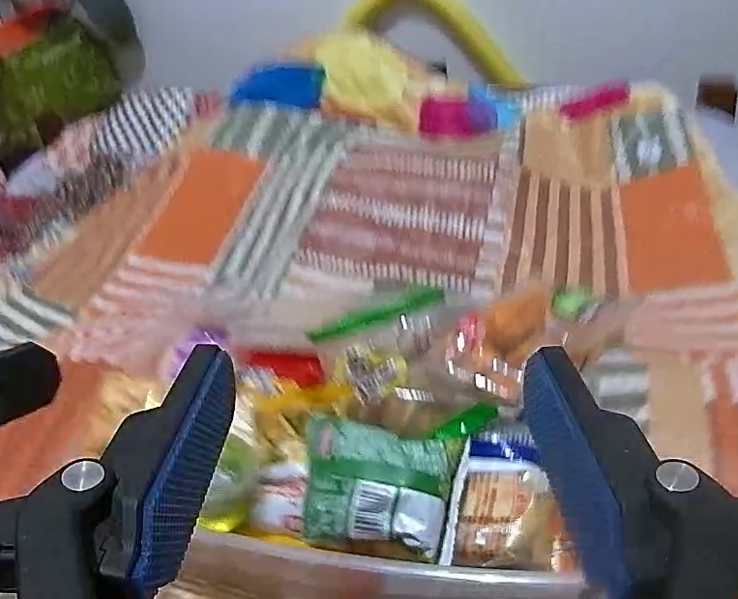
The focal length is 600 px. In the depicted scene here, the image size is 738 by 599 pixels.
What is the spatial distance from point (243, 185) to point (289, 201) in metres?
0.089

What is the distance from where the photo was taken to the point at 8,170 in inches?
60.79

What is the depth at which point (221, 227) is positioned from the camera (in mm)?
681

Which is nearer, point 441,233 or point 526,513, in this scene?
point 526,513

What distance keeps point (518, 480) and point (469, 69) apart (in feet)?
4.878

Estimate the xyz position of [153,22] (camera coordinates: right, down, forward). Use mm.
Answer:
(-682, -844, 1633)

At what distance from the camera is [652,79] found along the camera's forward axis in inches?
56.16

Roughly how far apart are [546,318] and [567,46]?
1.420 meters

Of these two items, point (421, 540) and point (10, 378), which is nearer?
point (10, 378)

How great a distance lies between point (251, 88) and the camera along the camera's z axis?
83.6 centimetres

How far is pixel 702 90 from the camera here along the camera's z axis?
82.7cm

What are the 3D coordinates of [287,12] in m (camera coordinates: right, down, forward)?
(-0.234, -0.805, 1.536)

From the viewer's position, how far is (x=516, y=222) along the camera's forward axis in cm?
60.8

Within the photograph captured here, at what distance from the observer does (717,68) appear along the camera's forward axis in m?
1.345

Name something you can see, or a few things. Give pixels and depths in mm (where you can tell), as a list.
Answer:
- biscuit pack (500, 502): 234 mm
- barcode (370, 513): 234 mm
- bin (394, 580)

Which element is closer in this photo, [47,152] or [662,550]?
[662,550]

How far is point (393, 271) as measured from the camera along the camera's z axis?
0.581 m

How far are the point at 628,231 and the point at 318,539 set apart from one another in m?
0.473
